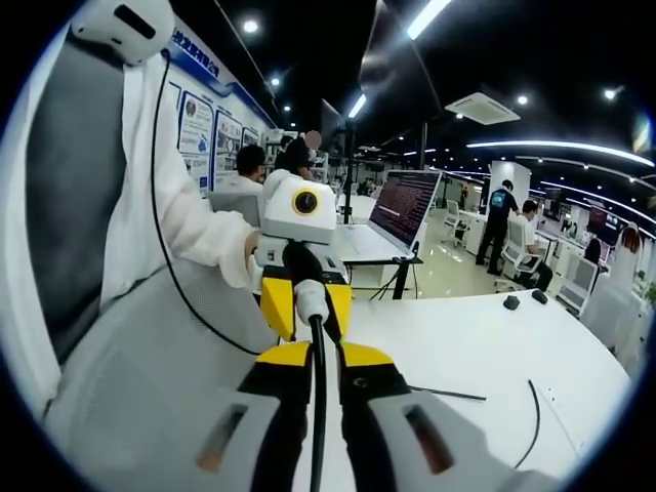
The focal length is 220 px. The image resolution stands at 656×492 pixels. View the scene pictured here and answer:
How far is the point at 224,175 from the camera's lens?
2.48 metres

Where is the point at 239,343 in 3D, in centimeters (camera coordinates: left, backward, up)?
(14.8, -31.1, -16.1)

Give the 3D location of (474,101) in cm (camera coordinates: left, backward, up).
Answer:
(-200.1, -195.3, 199.3)

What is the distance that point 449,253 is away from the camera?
11.576ft

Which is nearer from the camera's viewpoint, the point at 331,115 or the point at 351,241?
the point at 351,241

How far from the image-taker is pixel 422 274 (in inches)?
105.46

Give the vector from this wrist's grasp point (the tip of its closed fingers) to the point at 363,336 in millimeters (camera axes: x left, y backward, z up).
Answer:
(-77, -342, -147)

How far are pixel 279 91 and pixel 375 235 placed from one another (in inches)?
154.64

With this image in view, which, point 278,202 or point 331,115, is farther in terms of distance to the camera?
point 331,115

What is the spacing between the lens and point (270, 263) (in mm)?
176

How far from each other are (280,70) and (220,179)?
1.98 m

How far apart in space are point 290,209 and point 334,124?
148.2 cm

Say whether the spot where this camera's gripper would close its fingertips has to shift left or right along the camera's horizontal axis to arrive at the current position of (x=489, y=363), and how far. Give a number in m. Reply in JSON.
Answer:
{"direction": "right", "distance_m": 0.374}

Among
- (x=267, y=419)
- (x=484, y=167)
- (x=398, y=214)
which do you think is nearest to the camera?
(x=267, y=419)

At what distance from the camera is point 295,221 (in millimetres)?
214

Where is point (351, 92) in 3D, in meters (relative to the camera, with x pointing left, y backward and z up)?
(-0.404, -3.152, 2.765)

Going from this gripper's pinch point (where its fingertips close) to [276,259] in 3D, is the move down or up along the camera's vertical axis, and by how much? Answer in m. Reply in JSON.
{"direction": "up", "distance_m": 0.051}

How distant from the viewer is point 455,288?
229.1cm

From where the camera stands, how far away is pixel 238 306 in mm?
339

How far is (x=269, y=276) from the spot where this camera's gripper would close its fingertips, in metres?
0.07

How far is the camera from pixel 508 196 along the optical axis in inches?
91.44

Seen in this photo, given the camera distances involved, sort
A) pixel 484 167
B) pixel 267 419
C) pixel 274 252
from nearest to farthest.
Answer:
pixel 267 419 < pixel 274 252 < pixel 484 167

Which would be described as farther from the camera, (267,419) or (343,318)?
(343,318)

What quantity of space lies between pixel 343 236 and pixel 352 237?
0.03 metres

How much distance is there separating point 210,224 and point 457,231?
15.572 ft

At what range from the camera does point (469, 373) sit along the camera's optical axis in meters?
0.33

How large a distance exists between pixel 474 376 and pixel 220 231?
552mm
